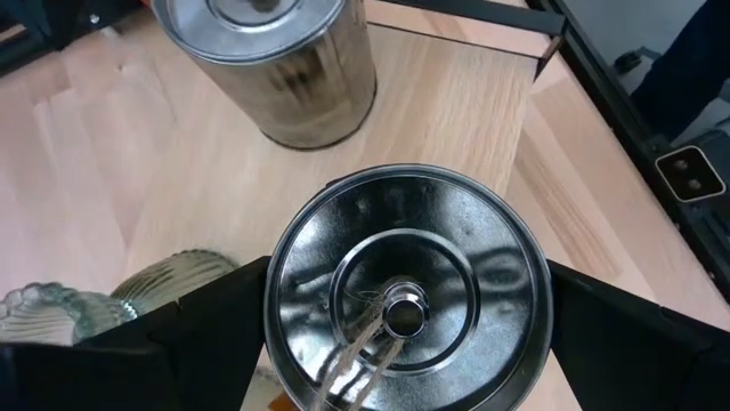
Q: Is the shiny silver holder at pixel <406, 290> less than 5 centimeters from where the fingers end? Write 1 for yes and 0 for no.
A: 1
